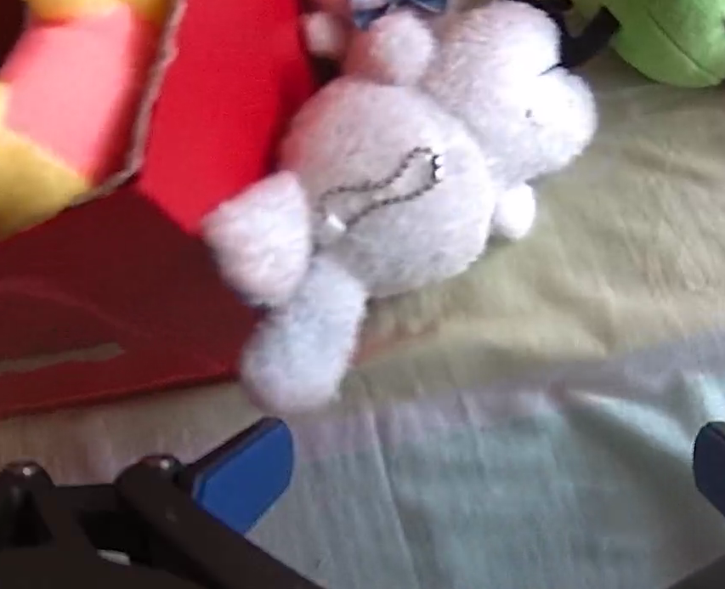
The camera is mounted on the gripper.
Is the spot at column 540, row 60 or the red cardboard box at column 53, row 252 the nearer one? The red cardboard box at column 53, row 252.
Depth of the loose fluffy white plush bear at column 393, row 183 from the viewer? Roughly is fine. About 19 cm.
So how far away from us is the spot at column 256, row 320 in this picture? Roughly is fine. About 20 cm.
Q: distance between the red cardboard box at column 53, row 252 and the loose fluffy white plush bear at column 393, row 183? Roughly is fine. About 10 cm.
